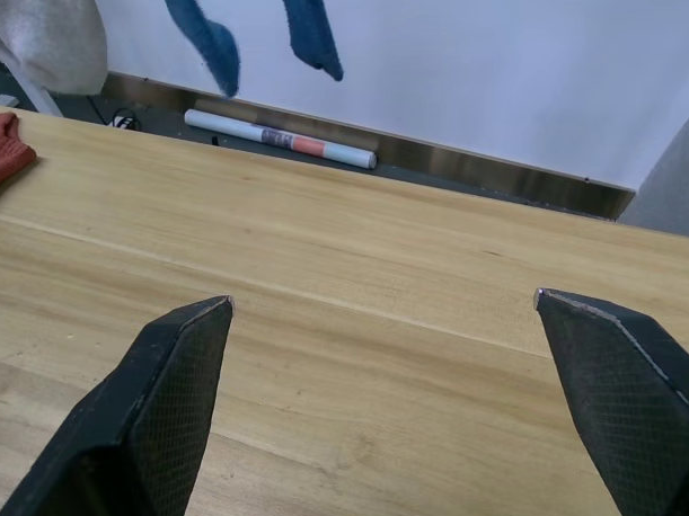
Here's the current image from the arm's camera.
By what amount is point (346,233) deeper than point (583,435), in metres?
0.191 m.

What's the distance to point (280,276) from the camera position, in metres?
0.257 m.

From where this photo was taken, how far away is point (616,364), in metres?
0.074 m.

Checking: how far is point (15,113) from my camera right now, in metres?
0.366 m.

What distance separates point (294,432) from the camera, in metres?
0.201 m.

